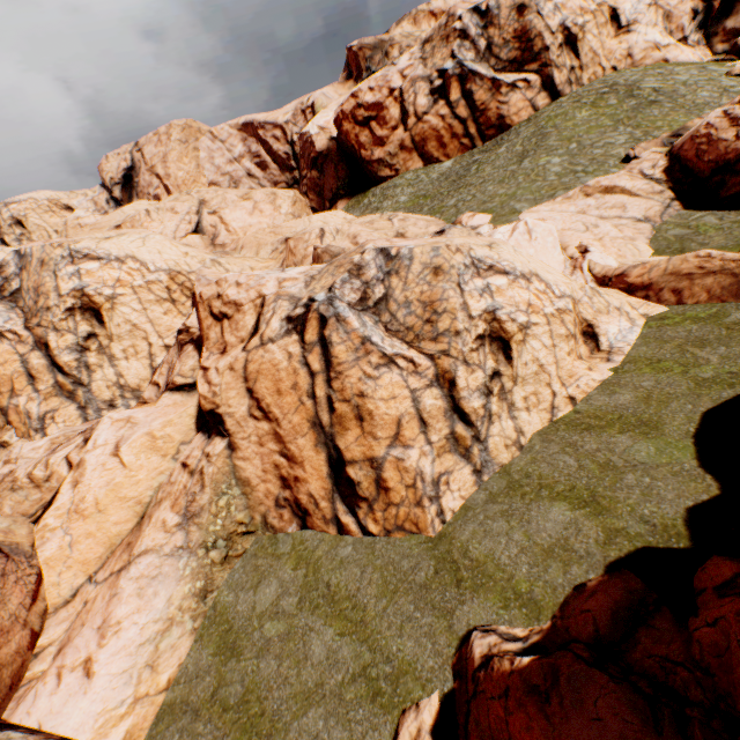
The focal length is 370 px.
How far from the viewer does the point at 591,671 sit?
618 cm

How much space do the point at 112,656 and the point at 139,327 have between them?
20261mm

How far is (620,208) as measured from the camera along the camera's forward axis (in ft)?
71.7

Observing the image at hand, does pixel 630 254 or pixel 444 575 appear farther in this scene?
pixel 630 254

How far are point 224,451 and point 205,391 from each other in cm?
251

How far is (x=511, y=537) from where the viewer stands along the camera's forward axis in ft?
31.9

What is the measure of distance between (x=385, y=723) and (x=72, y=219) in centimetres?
10377

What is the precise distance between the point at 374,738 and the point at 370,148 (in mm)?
54882

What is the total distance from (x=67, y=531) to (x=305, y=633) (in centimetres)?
1034

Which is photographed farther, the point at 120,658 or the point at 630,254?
the point at 630,254

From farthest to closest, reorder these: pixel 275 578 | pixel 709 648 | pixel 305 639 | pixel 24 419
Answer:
pixel 24 419 → pixel 275 578 → pixel 305 639 → pixel 709 648

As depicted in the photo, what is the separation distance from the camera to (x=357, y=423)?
464 inches

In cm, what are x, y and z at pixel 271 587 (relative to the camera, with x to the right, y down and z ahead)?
(-317, 699, 1187)

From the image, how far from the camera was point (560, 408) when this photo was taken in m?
12.5

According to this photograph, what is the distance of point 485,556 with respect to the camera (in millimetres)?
9609

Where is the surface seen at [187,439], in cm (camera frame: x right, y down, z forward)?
(-798, 307, 1622)

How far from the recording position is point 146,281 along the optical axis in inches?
1006

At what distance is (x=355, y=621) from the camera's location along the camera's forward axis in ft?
32.1

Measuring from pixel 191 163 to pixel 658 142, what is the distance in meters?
75.3

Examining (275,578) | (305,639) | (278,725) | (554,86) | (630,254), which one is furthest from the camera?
(554,86)

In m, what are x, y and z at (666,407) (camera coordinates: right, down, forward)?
(8.79, 1.11, 10.97)

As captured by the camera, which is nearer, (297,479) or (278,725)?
(278,725)

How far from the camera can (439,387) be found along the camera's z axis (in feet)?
37.7
